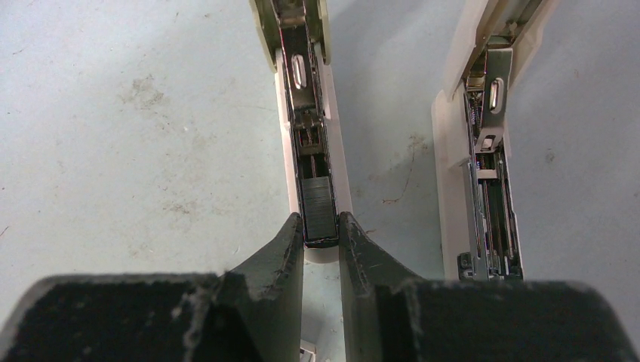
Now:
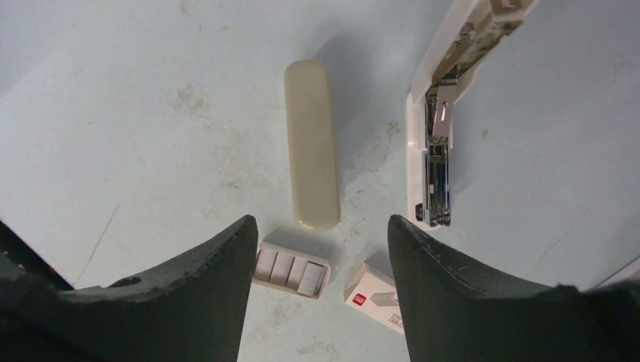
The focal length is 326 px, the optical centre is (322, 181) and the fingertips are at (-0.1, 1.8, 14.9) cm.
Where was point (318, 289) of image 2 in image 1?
out of view
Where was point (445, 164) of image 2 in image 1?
[502, 182]
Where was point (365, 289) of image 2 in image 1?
out of view
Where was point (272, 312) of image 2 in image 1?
out of view
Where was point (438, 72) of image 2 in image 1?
[481, 31]
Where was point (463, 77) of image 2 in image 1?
[519, 42]
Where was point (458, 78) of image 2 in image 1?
[512, 43]
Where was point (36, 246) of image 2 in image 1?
out of view
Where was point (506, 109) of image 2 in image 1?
[577, 128]
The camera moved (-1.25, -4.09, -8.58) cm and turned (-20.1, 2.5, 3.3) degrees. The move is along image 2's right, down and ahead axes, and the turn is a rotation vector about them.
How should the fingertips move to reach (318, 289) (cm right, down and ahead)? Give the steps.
In image 1: out of view, so can't triangulate
Estimated depth ≈ 25.1 cm
Right of the camera = (x − centre x) × depth / focal length = (318 − 322) × 25.1 / 326 = -0.3 cm
Down from the camera = (y − centre y) × depth / focal length = (289 − 181) × 25.1 / 326 = 8.3 cm
Offset = (right, down, depth) − fingertips = (-0.3, 8.3, 25.1) − (-0.1, 1.8, 14.9) = (-0.2, 6.5, 10.2) cm
If I closed now, would that point be between the fingertips? no
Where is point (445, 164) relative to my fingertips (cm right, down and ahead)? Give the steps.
In image 1: (502, 182)
Lens distortion: small
With the camera's turn undone = (502, 182) rotated by (20.1, -2.5, -3.3) degrees = (492, 53)
Shift in y = 53 − 164 = -111 px
Pixels from centre = 53 − 181 = -128 px
Depth = (focal length × move down − pixels from centre × move ahead) / shift = (326 × (-4.09) − (-128) × (-8.58)) / (-111) = (-1333.34 − 1098.24) / (-111) = -2431.58 / (-111) = 21.9 cm
Right of the camera = (x − centre x) × depth / focal length = (445 − 322) × 21.9 / 326 = 8.3 cm
Down from the camera = (y − centre y) × depth / focal length = (164 − 181) × 21.9 / 326 = -1.1 cm
Offset = (right, down, depth) − fingertips = (8.3, -1.1, 21.9) − (-0.1, 1.8, 14.9) = (8.4, -2.9, 7.0) cm
If I closed now, would that point be between the fingertips? no
